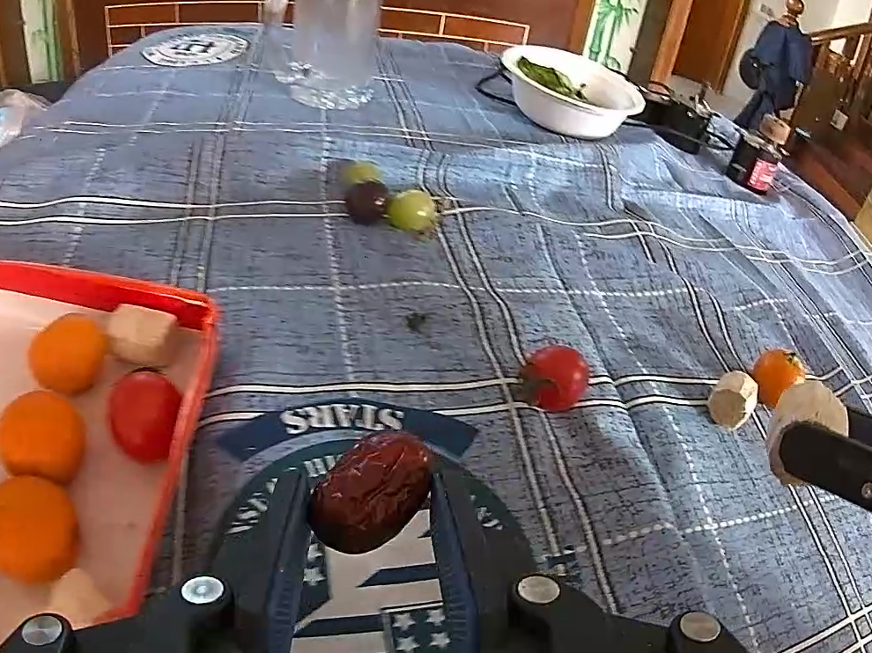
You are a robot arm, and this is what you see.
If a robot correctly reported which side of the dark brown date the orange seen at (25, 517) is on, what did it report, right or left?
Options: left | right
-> left
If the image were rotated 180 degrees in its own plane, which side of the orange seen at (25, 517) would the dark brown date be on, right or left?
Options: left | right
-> left
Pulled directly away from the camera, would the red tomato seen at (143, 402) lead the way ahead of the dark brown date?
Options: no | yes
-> yes
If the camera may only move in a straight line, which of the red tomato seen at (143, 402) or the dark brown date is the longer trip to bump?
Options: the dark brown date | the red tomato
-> the red tomato
